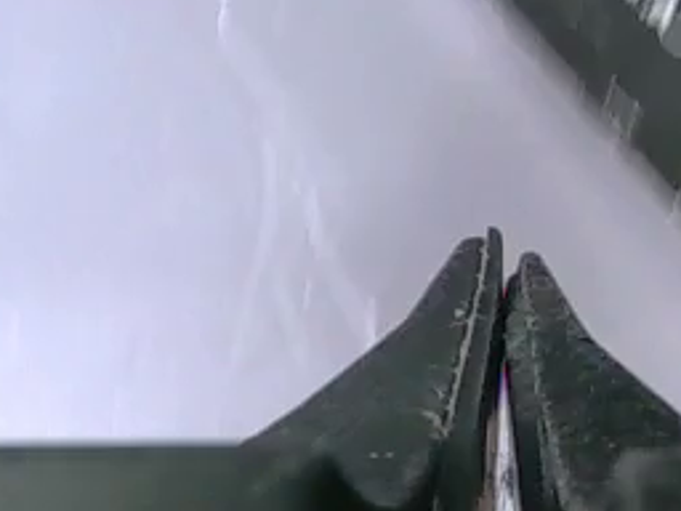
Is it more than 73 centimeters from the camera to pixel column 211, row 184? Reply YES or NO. NO
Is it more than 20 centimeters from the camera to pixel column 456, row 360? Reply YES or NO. NO
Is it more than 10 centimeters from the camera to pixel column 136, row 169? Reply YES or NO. YES
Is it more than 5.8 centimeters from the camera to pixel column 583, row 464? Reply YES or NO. YES
